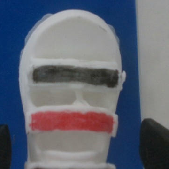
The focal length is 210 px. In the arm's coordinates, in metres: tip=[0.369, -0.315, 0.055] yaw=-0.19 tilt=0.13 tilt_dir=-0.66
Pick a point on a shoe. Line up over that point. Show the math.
Shoe: pixel (72, 98)
Going straight down, the gripper lands at: (77, 140)
Error right in the image: about -0.004 m
Error up in the image: about 0.031 m
Image right, in the arm's axes = (cos(yaw), sin(yaw)) = (cos(-0.19), sin(-0.19)) = (0.982, -0.189)
Image up, in the arm's axes = (-sin(yaw), cos(yaw)) = (0.189, 0.982)
Move = error right * image right + error up * image up = -0.004 * (0.982, -0.189) + 0.031 * (0.189, 0.982) = (0.002, 0.031) m
New position = tip + move = (0.369, -0.315) + (0.002, 0.031) = (0.371, -0.284) m
Length of the move = sqrt(0.002^2 + 0.031^2) = 0.031 m
Already lined up (within 0.02 m)? 0.031 >= 0.02, so no
